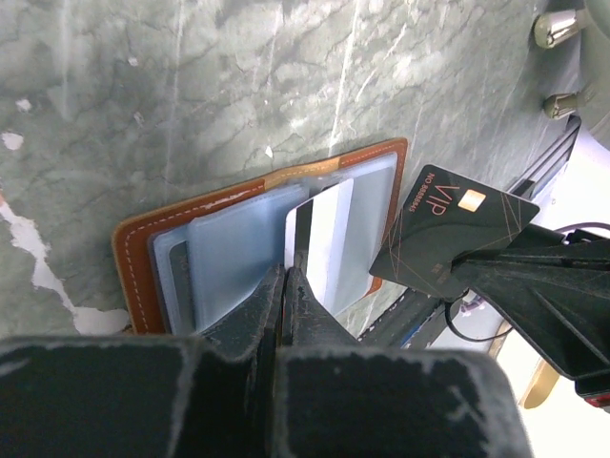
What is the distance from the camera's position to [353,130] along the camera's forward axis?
0.18 meters

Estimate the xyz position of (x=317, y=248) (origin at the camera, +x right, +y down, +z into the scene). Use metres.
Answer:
(0.006, 0.008, 0.168)

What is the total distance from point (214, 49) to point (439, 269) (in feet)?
0.52

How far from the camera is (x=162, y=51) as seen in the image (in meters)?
0.10

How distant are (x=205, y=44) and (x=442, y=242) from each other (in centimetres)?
14.7

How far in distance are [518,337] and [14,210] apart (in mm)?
920

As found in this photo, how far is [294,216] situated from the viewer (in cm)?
14.2

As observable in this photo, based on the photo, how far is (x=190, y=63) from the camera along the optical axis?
112 mm

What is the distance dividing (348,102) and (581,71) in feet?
1.01

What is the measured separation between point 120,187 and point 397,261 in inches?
6.19

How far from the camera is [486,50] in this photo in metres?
0.25

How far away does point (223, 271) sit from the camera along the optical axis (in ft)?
0.44

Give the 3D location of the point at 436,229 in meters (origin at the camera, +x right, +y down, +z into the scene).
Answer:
(0.068, -0.001, 0.193)

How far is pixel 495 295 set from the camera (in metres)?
0.19

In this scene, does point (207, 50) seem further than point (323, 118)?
No

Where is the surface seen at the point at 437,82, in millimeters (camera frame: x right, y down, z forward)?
(78, -88, 219)

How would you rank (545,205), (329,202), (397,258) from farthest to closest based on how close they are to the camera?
1. (545,205)
2. (397,258)
3. (329,202)

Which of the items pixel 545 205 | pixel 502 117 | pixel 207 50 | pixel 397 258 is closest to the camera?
pixel 207 50

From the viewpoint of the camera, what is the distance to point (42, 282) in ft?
0.34

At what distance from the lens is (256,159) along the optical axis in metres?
0.14

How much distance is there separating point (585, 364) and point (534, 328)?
0.03 m

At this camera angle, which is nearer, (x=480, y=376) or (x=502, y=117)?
(x=480, y=376)

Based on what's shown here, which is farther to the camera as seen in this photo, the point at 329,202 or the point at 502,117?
the point at 502,117
